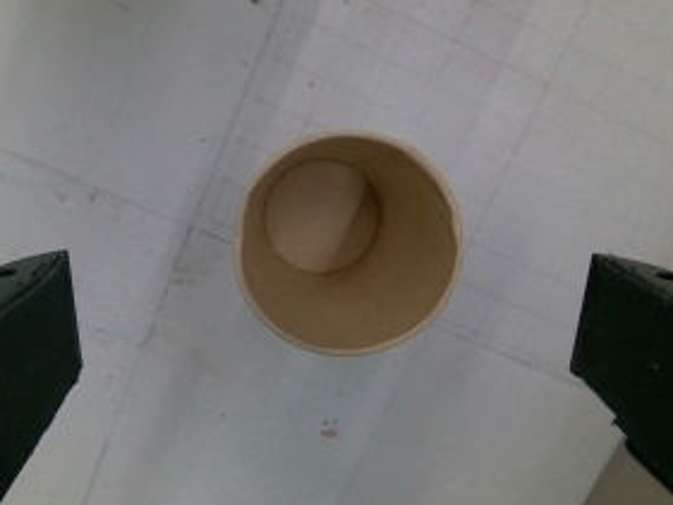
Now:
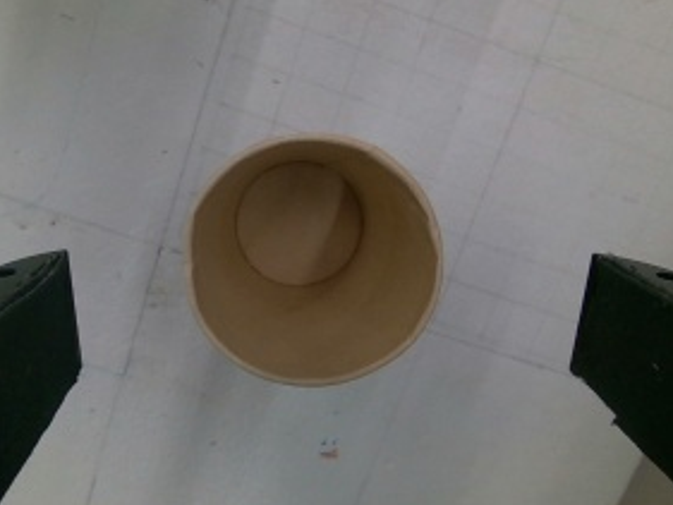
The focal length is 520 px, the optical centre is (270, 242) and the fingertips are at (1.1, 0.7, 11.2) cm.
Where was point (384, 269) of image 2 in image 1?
[402, 260]
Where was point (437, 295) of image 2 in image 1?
[453, 284]
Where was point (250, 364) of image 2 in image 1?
[284, 332]
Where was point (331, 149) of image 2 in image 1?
[369, 147]
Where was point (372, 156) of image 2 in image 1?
[409, 156]
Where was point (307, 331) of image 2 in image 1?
[329, 311]
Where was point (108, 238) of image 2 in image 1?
[143, 215]
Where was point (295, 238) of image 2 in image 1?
[316, 229]
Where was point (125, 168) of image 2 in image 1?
[165, 152]
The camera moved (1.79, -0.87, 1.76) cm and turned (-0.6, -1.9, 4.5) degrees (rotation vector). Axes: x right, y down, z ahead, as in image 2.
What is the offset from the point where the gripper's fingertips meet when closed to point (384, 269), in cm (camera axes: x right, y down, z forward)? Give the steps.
Same point in image 1: (402, 260)
Lens distortion: small
Without the rotation = (402, 260) rotated by (0.6, 1.9, -4.5) degrees = (421, 244)
Disparity in x = 421 - 384 = 37 px
Pixels from centre = 421 - 270 = 151 px
Depth = (focal length * move right - pixels from centre * move ahead) / disparity = (520 * 1.79 - 151 * 1.76) / 37 = (930.8 - 265.76) / 37 = 665.04 / 37 = 18.0 cm
Right of the camera = (x - centre x) * depth / focal length = (384 - 270) * 18.0 / 520 = 3.9 cm
Down from the camera = (y - centre y) * depth / focal length = (269 - 242) * 18.0 / 520 = 0.9 cm
From the fingertips = (right, down, depth) - fingertips = (3.9, 0.9, 18.0) - (1.1, 0.7, 11.2) = (2.8, 0.2, 6.8) cm
Between the fingers? no
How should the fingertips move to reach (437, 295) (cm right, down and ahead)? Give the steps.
Same point in image 1: (453, 284)
Lens distortion: small
Without the rotation = (453, 284) rotated by (0.6, 1.9, -4.5) degrees = (475, 264)
Disparity in x = 475 - 437 = 38 px
Pixels from centre = 475 - 270 = 205 px
Depth = (focal length * move right - pixels from centre * move ahead) / disparity = (520 * 1.79 - 205 * 1.76) / 38 = (930.8 - 360.8) / 38 = 570 / 38 = 15.0 cm
Right of the camera = (x - centre x) * depth / focal length = (437 - 270) * 15.0 / 520 = 4.8 cm
Down from the camera = (y - centre y) * depth / focal length = (295 - 242) * 15.0 / 520 = 1.5 cm
From the fingertips = (right, down, depth) - fingertips = (4.8, 1.5, 15.0) - (1.1, 0.7, 11.2) = (3.7, 0.8, 3.8) cm
Between the fingers? no
